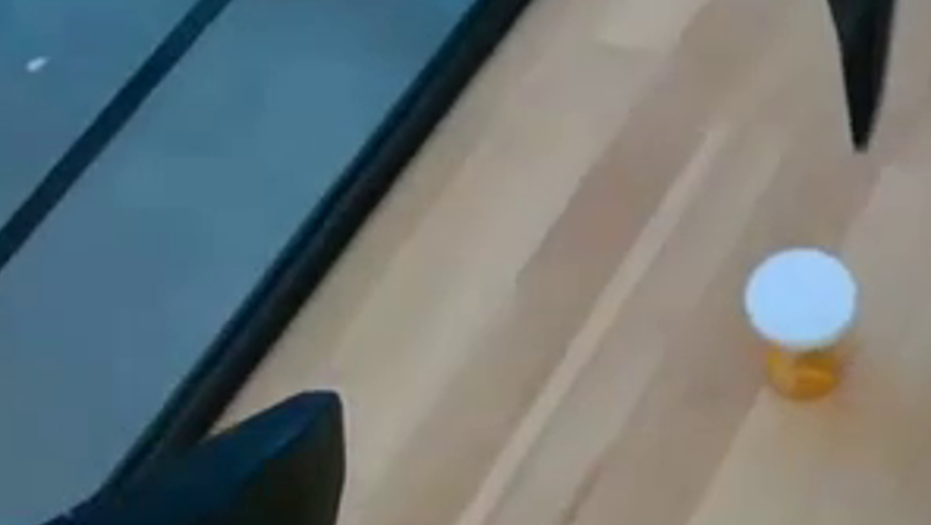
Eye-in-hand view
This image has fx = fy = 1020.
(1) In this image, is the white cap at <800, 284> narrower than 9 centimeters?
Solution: yes
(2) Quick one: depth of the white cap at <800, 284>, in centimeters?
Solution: about 42.7 centimeters
